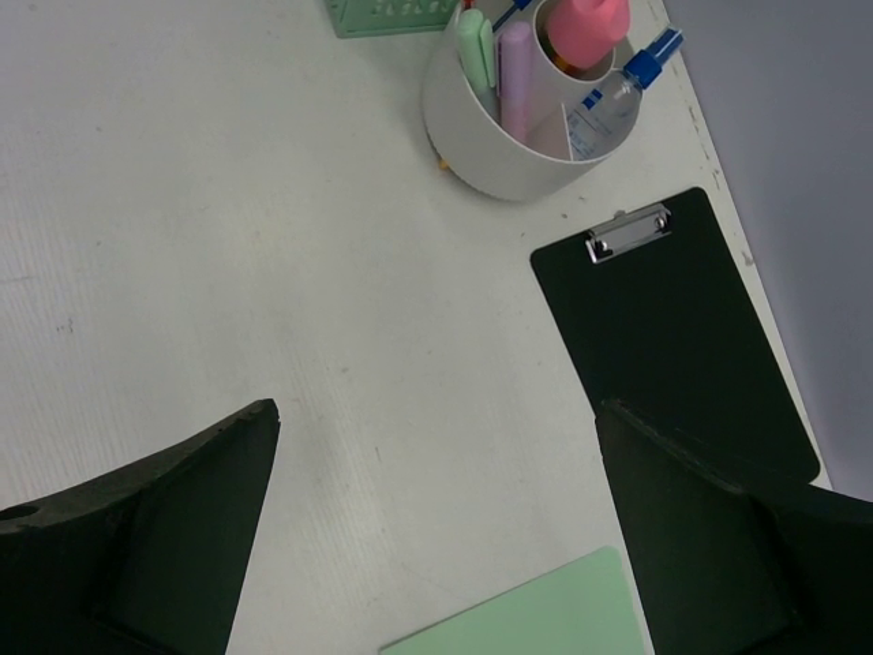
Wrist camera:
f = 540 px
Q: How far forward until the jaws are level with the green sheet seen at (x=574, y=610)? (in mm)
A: 30 millimetres ahead.
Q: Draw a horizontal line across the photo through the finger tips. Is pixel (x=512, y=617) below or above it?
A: Pixel (x=512, y=617) appears below the finger tips in the photo.
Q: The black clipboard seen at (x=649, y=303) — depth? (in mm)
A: I'd estimate 479 millimetres.
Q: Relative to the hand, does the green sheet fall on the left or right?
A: Right, no doubt.
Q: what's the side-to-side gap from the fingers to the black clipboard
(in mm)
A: Around 189 millimetres right.
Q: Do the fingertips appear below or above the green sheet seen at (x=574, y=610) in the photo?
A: The fingertips appear above the green sheet seen at (x=574, y=610) in the photo.
